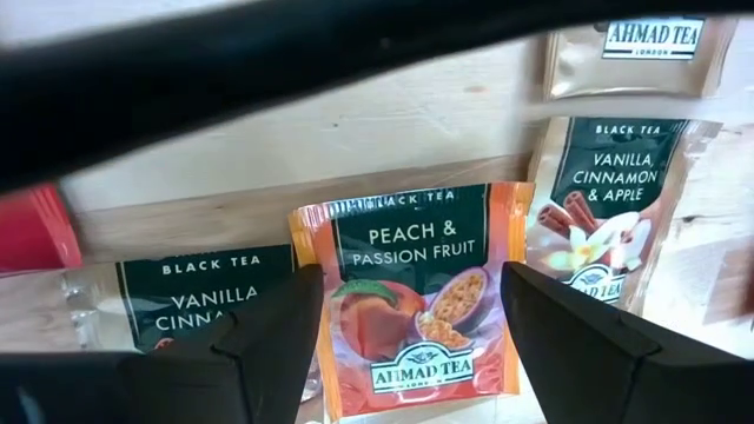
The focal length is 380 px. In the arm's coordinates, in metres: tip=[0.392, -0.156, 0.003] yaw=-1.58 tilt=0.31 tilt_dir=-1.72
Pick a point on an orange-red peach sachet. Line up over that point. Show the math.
Orange-red peach sachet: pixel (411, 293)
Where the gripper would land: (414, 281)
Gap right in the picture ≈ -0.001 m
Gap up in the picture ≈ -0.004 m
Picture right, in the arm's axes = (cos(yaw), sin(yaw)) = (cos(-1.58), sin(-1.58)) = (-0.009, -1.000)
Picture up, in the arm's axes = (-sin(yaw), cos(yaw)) = (1.000, -0.009)
Move = gap right × picture right + gap up × picture up = -0.001 × (-0.009, -1.000) + (-0.004) × (1.000, -0.009) = (-0.004, 0.001) m
Goal = tip + move = (0.392, -0.156) + (-0.004, 0.001) = (0.388, -0.155) m
Length of the move = √((-0.004)² + 0.001²) = 0.004 m
Lined up before moving (within 0.02 m)? 0.004 < 0.02, so yes
